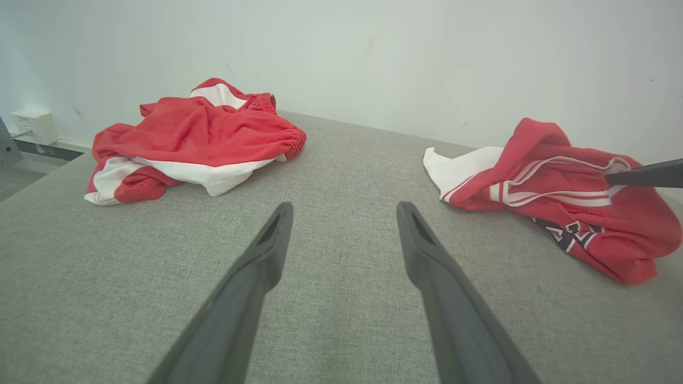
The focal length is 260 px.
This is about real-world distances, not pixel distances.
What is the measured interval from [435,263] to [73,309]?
0.225m

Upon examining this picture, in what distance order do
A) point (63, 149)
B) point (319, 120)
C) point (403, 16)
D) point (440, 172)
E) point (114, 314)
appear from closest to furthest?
point (114, 314) → point (440, 172) → point (319, 120) → point (403, 16) → point (63, 149)

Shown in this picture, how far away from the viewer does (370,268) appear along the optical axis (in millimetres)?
211

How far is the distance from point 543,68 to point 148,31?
891 mm

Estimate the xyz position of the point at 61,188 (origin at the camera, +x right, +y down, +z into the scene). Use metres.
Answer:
(-0.276, -0.015, 0.237)

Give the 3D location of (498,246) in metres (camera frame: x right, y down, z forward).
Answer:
(0.151, 0.041, 0.249)

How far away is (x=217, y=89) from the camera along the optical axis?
376mm

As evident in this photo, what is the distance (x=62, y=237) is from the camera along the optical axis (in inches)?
7.64

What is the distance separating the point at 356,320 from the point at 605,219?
0.883 ft

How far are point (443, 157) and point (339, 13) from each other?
0.389m

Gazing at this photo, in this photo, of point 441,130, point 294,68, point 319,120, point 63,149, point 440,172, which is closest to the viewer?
point 440,172

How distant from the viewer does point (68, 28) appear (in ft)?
1.839

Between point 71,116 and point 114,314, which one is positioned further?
point 71,116

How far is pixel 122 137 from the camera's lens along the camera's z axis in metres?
0.258

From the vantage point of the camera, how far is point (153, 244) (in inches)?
7.92

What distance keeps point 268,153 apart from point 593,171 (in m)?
0.344

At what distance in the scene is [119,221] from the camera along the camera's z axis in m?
0.212

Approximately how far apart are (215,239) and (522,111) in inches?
27.60

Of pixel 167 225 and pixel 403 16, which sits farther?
pixel 403 16

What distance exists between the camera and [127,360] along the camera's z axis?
14.4 centimetres

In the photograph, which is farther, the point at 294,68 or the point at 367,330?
the point at 294,68

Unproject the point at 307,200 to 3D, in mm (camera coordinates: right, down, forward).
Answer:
(-36, -4, 259)

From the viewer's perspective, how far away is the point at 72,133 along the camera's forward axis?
28.09 inches
